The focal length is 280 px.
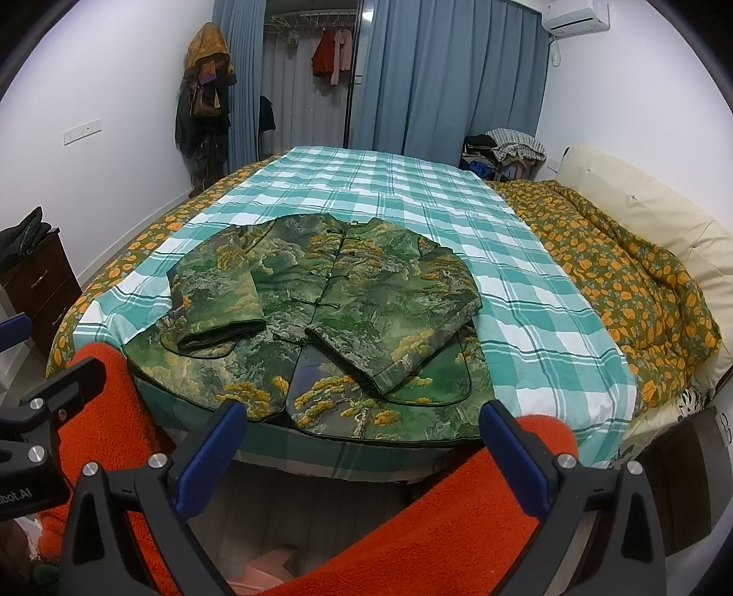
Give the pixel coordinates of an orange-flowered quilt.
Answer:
(619, 275)

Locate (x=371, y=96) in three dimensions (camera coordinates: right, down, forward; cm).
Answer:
(9.4, -199.2, 199.8)

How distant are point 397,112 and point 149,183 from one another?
7.650 feet

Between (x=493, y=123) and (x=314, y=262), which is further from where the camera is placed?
(x=493, y=123)

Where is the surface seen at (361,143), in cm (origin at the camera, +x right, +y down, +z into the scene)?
(-0.2, -163.4, 232.1)

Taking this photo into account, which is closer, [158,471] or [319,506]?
[158,471]

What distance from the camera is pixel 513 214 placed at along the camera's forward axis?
3.723ft

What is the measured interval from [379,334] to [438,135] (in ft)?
8.070

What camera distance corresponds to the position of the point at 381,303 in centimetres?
46.7

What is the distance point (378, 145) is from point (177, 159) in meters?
1.976

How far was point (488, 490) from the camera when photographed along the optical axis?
0.754 feet

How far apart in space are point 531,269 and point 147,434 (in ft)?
3.354

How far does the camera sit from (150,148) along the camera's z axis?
1.590 metres

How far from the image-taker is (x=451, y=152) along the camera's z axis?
2172 mm

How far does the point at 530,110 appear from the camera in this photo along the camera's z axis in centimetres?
184.0

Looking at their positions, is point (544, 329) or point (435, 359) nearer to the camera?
point (435, 359)

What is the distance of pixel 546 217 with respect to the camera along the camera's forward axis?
1.053m

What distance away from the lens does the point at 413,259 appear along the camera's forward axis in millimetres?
639
